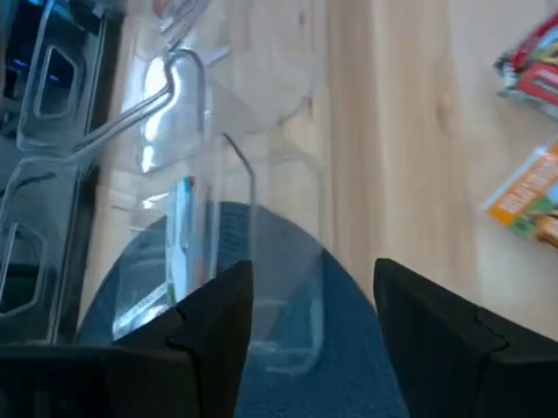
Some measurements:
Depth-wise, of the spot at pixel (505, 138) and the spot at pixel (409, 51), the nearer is the spot at pixel (505, 138).
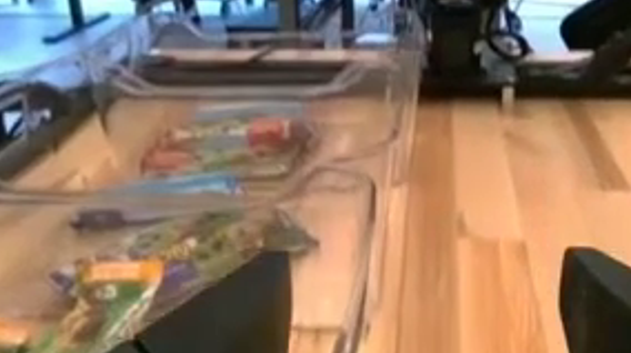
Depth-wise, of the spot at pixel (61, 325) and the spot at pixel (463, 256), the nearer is the spot at pixel (61, 325).
